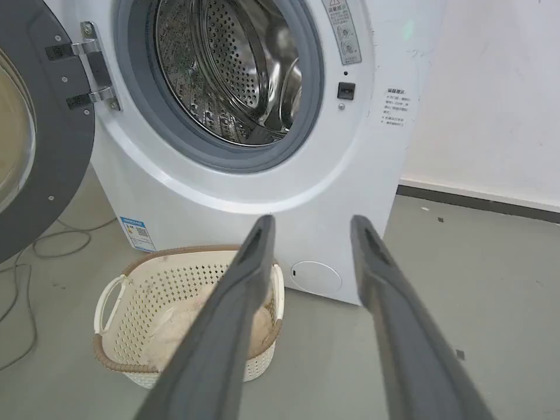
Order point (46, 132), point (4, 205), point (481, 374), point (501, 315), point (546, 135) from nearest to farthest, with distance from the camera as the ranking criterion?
point (4, 205)
point (46, 132)
point (481, 374)
point (501, 315)
point (546, 135)

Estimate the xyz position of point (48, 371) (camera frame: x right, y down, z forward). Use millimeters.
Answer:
(-459, 320, 585)

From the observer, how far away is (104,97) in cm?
51.3

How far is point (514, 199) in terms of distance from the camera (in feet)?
2.840

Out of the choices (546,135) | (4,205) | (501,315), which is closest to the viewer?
(4,205)

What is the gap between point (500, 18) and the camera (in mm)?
630

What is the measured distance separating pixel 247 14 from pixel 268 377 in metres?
0.843

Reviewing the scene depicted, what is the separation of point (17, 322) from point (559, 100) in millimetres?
1461

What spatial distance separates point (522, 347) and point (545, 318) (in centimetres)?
12.2

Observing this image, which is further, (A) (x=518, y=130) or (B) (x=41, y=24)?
(A) (x=518, y=130)

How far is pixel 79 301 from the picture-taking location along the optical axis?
0.717m

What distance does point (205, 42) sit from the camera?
818 millimetres

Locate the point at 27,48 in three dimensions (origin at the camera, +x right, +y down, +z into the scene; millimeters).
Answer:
(-348, -223, 404)

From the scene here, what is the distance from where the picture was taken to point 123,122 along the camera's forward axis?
1.836 feet

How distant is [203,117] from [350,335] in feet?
2.169

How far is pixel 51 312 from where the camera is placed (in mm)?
696

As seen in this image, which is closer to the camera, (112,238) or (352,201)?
(352,201)

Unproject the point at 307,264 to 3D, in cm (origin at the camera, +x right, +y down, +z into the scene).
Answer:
(5.9, 11.7, 60.8)

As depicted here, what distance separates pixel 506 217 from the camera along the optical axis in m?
0.906

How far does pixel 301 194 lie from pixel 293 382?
0.364 meters

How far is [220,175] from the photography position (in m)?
0.560

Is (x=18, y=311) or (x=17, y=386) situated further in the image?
(x=18, y=311)

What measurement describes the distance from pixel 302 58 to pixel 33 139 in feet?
1.231
